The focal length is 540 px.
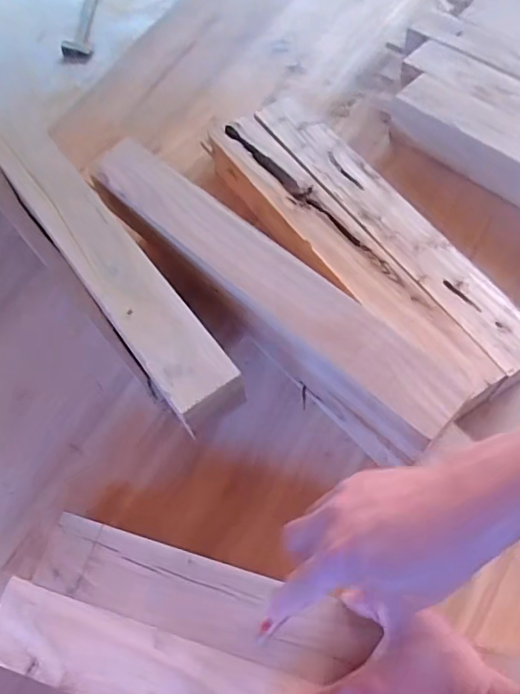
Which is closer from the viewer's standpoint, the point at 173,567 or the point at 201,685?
the point at 201,685

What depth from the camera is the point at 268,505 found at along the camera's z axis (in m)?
0.496

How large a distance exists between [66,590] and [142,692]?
0.317ft

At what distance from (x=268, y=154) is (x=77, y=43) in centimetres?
126.0

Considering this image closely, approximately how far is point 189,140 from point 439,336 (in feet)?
1.439

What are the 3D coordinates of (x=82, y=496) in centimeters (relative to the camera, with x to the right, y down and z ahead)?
(-16.9, 14.2, 51.6)

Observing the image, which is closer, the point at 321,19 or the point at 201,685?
the point at 201,685

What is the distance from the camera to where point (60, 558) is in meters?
0.440

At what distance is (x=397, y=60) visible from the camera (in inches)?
28.12

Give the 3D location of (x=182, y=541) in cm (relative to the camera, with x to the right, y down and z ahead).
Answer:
(-6.9, 17.3, 48.2)

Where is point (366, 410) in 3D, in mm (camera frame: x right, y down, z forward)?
(91, 55, 463)

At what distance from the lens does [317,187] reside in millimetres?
594

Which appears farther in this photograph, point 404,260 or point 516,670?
point 404,260

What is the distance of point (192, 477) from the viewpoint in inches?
20.12

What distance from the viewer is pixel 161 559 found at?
0.434 meters

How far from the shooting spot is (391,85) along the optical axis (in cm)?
68.3

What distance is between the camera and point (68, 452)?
0.541m

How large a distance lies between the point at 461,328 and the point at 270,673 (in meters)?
0.336

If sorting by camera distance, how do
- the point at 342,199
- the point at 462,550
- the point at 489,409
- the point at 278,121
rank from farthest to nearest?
1. the point at 278,121
2. the point at 342,199
3. the point at 489,409
4. the point at 462,550

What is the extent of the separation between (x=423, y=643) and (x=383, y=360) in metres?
0.204

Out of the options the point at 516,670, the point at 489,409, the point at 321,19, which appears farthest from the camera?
the point at 321,19

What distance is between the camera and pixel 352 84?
2.401 ft

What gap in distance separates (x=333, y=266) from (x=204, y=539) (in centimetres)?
29.0
